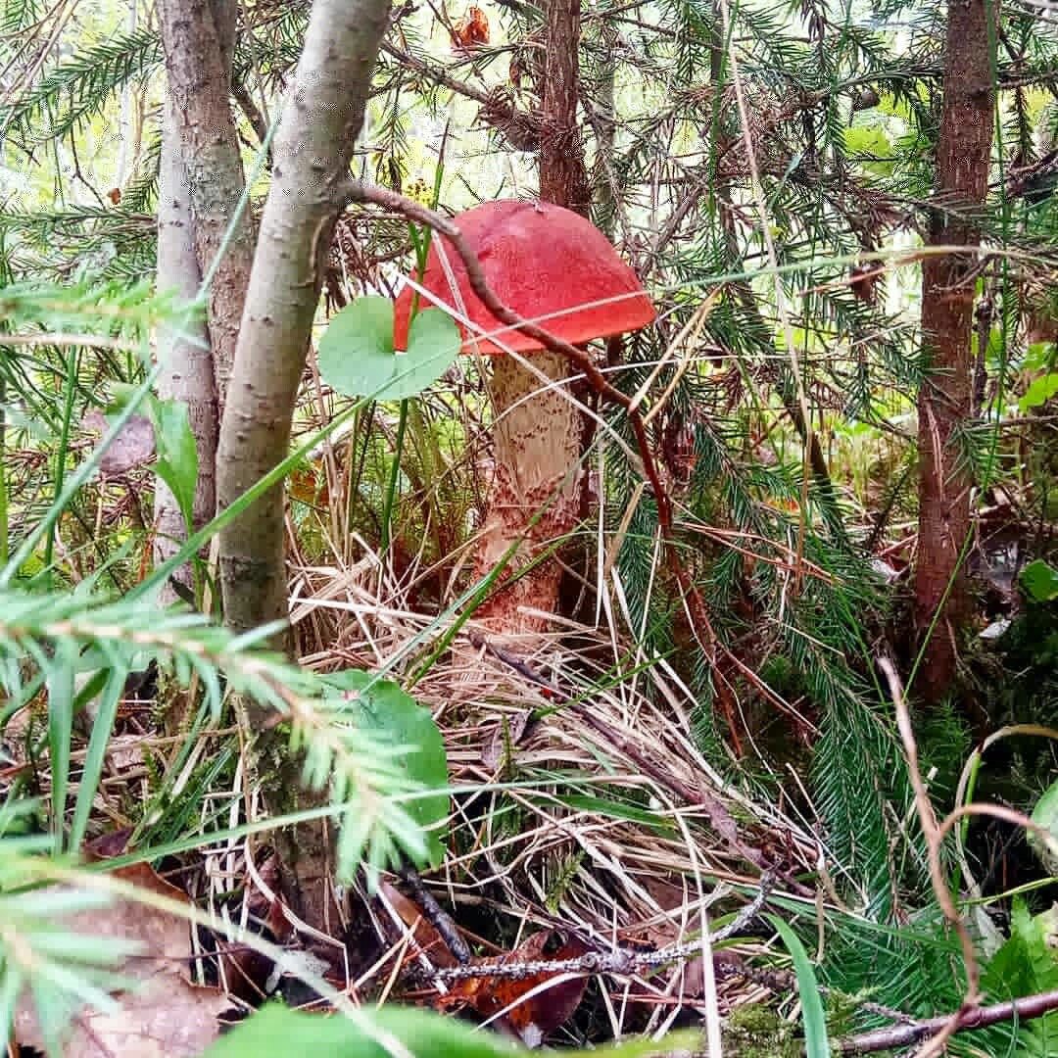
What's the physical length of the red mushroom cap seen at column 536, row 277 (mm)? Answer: 94 mm.
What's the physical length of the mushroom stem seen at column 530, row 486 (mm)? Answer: 124 mm.
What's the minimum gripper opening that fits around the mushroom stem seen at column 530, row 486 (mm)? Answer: 38 mm.
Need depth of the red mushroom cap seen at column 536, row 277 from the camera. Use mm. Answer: 521 mm.
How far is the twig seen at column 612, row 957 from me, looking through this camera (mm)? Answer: 366 mm.
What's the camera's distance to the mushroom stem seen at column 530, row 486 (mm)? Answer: 586 mm.
